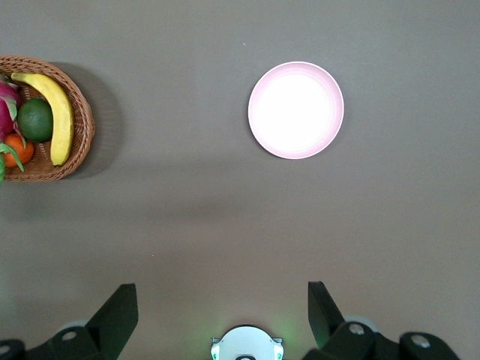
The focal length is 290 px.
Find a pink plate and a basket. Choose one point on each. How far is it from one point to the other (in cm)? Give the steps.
Pink plate: pixel (296, 110), depth ~ 61.1 cm
Basket: pixel (87, 127), depth ~ 57.3 cm
Gap across the image ~ 42.4 cm
Depth gap = 61.1 - 57.3 = 3.8 cm
Total distance = sqrt(gap across the image**2 + depth gap**2) = sqrt(42.4**2 + 3.8**2) = 42.6 cm
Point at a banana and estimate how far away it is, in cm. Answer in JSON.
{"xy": [56, 112], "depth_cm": 57.2}
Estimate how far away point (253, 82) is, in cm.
61.0
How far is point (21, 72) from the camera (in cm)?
57.4
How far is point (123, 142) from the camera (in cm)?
65.1
